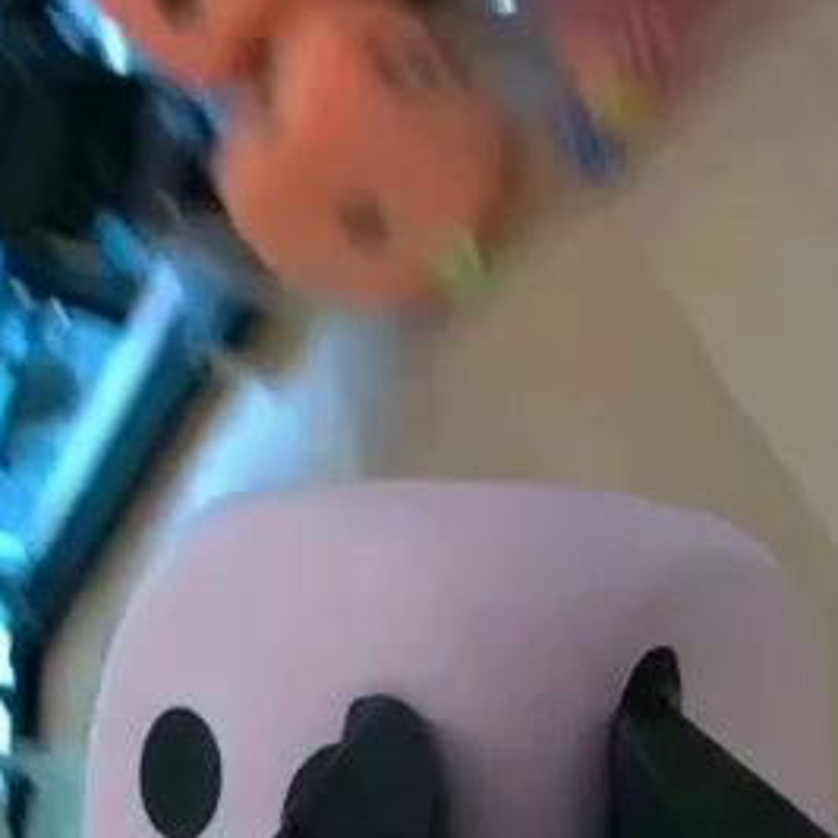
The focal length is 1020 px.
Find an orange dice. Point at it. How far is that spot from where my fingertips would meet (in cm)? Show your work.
Where the fingertips would meet: pixel (482, 743), depth ≈ 11.0 cm
Orange dice: pixel (367, 149), depth ≈ 35.1 cm
Forward = object depth - fingertip depth = 35.1 - 11.0 = 24.1 cm
Right of the fingertips ≈ -1.7 cm
Down from the fingertips ≈ -16.3 cm
Distance = sqrt(forward^2 + right^2 + down^2) = sqrt(24.1^2 + (-1.7)^2 + (-16.3)^2) = 29.1 cm
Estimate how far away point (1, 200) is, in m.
0.468
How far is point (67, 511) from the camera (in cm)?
73.7
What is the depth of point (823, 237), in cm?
25.7
